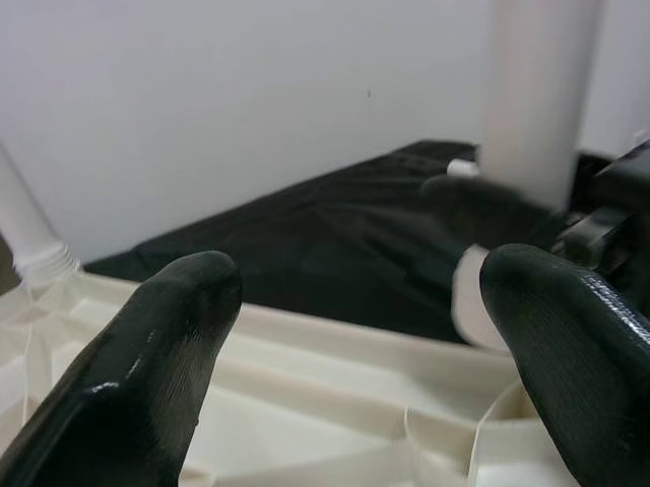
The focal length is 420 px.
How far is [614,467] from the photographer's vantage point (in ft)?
0.21

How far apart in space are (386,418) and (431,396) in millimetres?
41

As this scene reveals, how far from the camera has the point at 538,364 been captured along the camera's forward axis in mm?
80

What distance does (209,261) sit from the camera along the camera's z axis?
0.294 feet

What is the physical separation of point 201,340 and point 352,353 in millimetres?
233

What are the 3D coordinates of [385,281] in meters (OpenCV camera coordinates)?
(0.061, 0.037, 0.405)

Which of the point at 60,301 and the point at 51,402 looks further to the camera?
the point at 60,301

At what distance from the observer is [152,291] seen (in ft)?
0.24

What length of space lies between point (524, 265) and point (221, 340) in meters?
0.07

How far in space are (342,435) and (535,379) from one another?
0.18 meters

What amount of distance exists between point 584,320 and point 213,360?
0.07m

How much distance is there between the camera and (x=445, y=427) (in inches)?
8.42

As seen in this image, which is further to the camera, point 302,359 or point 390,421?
point 302,359

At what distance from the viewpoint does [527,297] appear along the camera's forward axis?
0.08 m

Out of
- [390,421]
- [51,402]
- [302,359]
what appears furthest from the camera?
[302,359]

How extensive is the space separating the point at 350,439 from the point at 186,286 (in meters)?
0.19

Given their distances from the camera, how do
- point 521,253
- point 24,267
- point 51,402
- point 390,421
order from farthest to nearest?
point 24,267 → point 390,421 → point 521,253 → point 51,402

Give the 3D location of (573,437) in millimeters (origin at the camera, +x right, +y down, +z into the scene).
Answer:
(43, 34, 71)

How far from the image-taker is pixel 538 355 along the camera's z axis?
80mm

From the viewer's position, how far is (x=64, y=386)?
0.187 feet

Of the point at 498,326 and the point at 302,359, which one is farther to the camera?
the point at 302,359

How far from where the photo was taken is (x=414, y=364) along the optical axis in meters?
0.27

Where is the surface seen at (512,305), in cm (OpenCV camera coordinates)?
(4.0, 1.3, 8.8)
